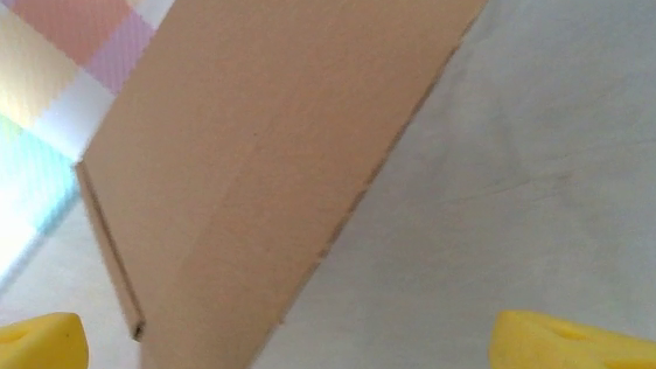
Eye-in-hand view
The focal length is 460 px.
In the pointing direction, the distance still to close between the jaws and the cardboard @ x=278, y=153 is 4.1cm.
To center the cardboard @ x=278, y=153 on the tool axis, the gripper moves 0.2cm left and 2.2cm up.
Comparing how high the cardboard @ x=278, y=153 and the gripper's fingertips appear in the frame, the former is higher.
